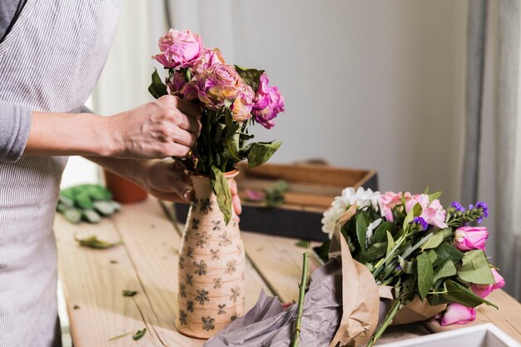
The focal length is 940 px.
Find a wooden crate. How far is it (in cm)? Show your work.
Location: (296, 197)
Edges: (178, 219), (376, 180)
Size in the image = √((376 − 178)² + (219 − 180)²) = 202 px
Physical size ≈ 33.0 cm
Depth = focal length × physical size ÷ size in the image = 940 × 33.0 ÷ 202 = 153.6 cm
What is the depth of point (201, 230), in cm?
104.8
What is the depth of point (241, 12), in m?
1.930
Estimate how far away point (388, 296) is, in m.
1.026
